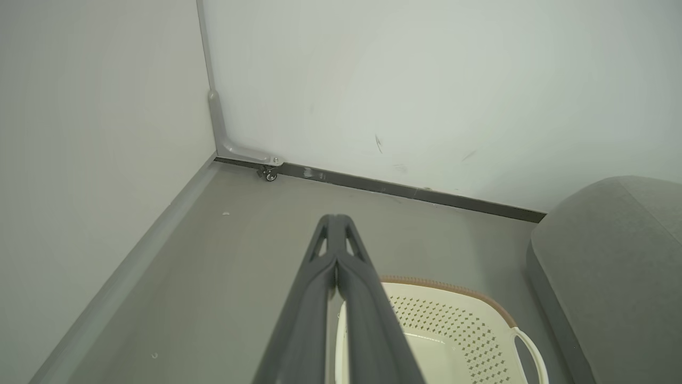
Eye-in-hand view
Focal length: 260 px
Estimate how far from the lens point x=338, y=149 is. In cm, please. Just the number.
84.2
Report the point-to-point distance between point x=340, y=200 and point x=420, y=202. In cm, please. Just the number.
28.6
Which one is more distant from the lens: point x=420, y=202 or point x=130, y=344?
point x=420, y=202
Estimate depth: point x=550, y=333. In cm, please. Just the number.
61.4
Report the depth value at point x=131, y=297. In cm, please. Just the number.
54.5
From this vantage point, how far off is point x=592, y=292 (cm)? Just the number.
46.7
